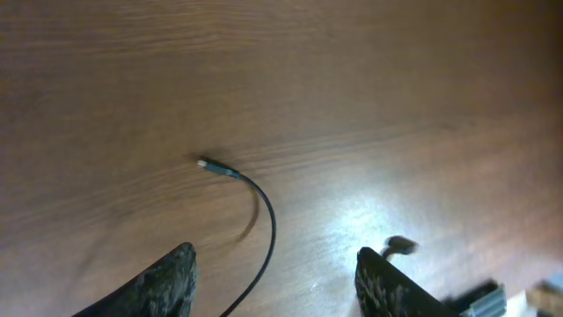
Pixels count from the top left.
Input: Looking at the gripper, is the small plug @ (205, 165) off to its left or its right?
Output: left
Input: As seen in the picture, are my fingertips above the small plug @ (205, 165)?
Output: no
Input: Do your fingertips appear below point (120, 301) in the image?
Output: no
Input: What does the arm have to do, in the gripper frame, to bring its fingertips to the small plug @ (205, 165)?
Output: 0.093 m left, 0.087 m down and 0.236 m forward
